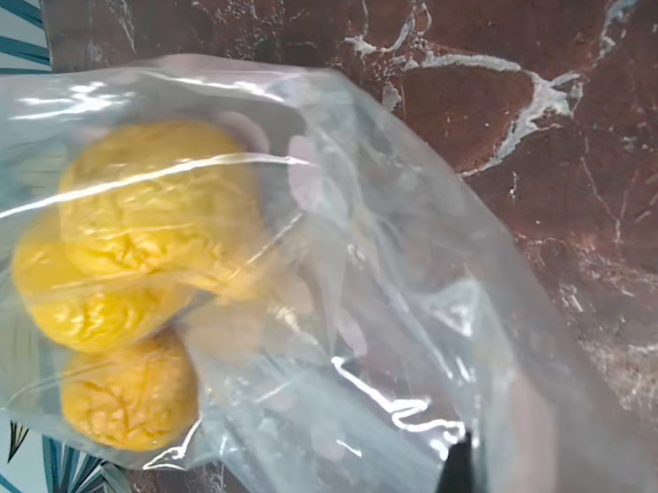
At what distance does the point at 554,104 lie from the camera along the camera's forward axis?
0.147 metres

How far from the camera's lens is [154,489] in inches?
23.67

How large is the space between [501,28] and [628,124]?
2.02 inches

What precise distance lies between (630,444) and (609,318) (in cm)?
3.8

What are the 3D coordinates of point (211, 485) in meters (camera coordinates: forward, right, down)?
(0.471, -0.080, 0.166)

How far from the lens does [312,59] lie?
9.57 inches

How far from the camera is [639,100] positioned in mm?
125

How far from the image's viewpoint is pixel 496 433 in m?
0.094

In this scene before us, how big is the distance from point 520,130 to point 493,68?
22 millimetres

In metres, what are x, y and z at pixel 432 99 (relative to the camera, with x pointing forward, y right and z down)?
(0.189, 0.038, -0.050)

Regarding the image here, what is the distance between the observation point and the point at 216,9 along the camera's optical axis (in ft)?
0.993

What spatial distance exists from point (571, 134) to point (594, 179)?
15 millimetres

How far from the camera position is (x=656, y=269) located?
134mm

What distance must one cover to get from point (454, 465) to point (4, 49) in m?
0.710

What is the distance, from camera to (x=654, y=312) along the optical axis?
0.138 metres

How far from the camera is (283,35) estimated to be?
0.258 meters

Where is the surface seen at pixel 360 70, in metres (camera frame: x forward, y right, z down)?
(0.218, 0.014, -0.068)
